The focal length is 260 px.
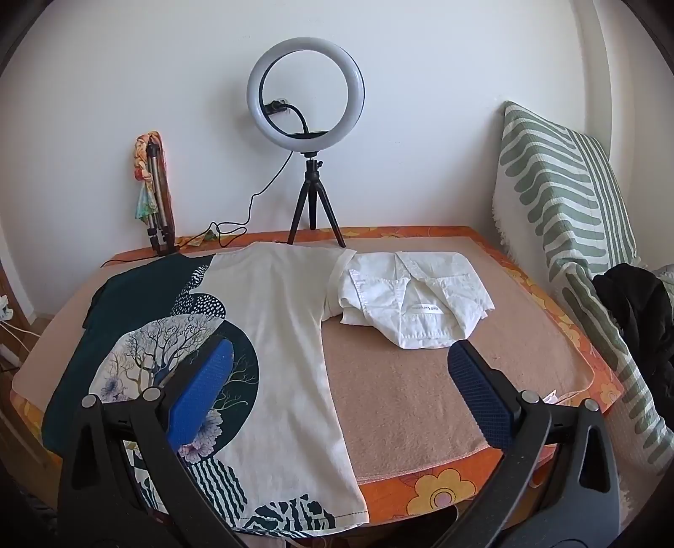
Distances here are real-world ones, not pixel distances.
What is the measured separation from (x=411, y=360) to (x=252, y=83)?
57.6 centimetres

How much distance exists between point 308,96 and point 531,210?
2.034 ft

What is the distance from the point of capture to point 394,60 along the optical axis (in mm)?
477

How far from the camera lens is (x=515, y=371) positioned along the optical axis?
273 millimetres

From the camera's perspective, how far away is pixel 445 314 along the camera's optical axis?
1.145 ft

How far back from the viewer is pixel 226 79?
0.46m

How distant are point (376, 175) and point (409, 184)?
0.09 m

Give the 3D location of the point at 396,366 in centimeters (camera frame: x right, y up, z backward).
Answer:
(7.2, -12.6, -30.3)

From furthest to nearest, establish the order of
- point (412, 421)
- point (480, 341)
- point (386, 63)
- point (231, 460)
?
point (386, 63), point (480, 341), point (412, 421), point (231, 460)

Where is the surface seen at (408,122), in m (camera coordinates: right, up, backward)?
(0.175, 0.364, -0.566)

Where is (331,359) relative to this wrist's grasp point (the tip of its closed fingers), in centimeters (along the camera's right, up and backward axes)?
(-1.1, -8.2, -18.8)

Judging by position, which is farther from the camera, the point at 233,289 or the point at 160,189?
the point at 160,189

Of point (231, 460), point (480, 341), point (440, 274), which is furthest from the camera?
point (440, 274)

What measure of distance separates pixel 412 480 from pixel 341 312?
25.0cm

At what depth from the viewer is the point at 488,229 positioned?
0.73m

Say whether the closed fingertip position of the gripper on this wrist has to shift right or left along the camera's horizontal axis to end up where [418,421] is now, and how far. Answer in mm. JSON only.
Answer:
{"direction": "right", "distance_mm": 85}

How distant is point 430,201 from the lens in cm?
68.2

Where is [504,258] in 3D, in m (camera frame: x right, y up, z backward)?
(0.411, 0.019, -0.553)

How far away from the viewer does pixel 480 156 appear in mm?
615

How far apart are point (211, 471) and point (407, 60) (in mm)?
831

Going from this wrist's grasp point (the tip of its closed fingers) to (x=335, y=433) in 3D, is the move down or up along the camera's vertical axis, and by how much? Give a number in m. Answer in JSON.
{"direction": "down", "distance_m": 0.135}

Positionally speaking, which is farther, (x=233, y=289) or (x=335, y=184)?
(x=335, y=184)

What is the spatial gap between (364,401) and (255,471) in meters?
0.14

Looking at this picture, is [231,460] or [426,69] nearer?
[231,460]

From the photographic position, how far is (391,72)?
1.626 ft

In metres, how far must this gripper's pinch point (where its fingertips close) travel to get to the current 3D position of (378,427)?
0.17

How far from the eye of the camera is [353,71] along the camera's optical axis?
364 mm
